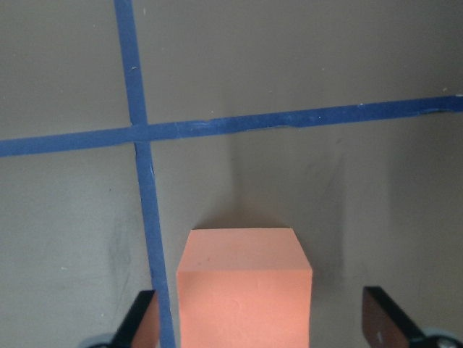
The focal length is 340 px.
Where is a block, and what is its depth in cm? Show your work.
Position in the image: (244, 278)
Opposite edges: (177, 288), (310, 288)
Size in pixels = 310 - 177 = 133 px
True size ≈ 5.9 cm
Depth = focal length * true size / size in pixels = 340 * 5.9 / 133 = 15.1 cm
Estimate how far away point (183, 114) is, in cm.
19.4
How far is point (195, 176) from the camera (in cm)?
20.0
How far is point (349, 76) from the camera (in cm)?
18.8
